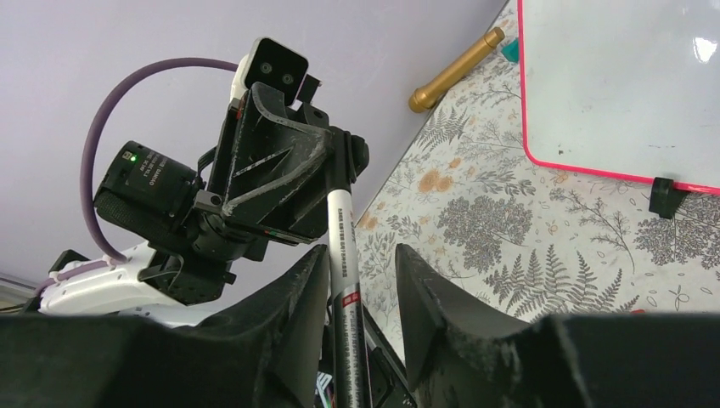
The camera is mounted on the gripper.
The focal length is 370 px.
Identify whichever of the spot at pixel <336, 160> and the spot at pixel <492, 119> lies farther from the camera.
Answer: the spot at pixel <492, 119>
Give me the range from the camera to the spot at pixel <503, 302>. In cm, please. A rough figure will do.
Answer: approximately 41 cm
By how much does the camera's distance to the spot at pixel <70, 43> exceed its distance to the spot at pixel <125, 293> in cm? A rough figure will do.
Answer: approximately 19 cm
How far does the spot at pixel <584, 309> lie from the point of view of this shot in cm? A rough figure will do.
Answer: approximately 34 cm
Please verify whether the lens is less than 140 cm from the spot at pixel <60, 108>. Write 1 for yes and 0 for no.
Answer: 1
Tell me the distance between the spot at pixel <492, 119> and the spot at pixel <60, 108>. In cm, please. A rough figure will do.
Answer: approximately 68 cm
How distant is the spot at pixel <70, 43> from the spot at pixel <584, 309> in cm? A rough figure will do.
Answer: approximately 77 cm
